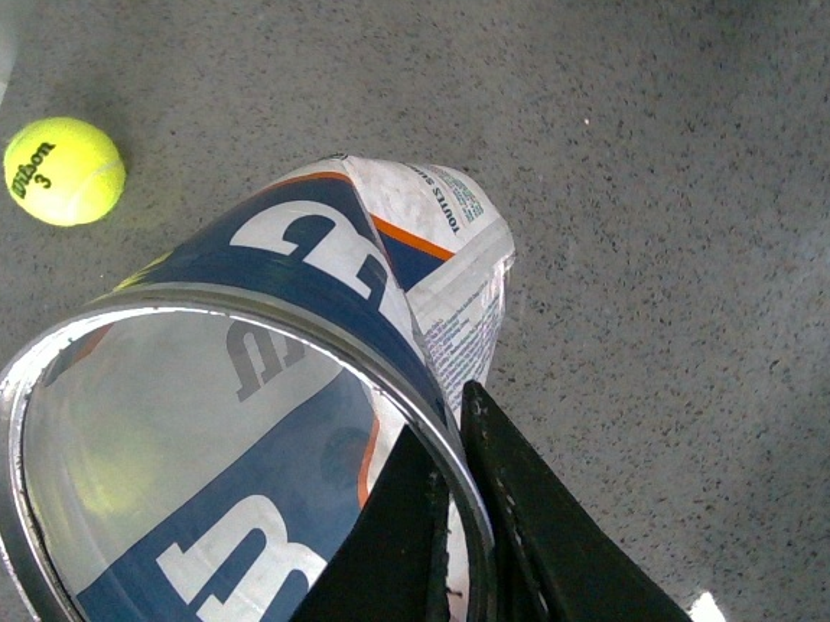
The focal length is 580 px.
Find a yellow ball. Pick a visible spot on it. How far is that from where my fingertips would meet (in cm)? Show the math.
Where the fingertips would meet: pixel (441, 405), depth: about 10.2 cm
Yellow ball: pixel (65, 171), depth: about 34.9 cm
Ahead = object depth - fingertip depth = 34.9 - 10.2 = 24.7 cm
Right of the fingertips: about -20.7 cm
Down from the fingertips: about -9.0 cm
Total distance = sqrt(ahead^2 + right^2 + down^2) = sqrt(24.7^2 + (-20.7)^2 + (-9.0)^2) = 33.5 cm
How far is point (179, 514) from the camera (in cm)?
11.1
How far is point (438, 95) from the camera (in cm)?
34.3
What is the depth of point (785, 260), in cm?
29.8
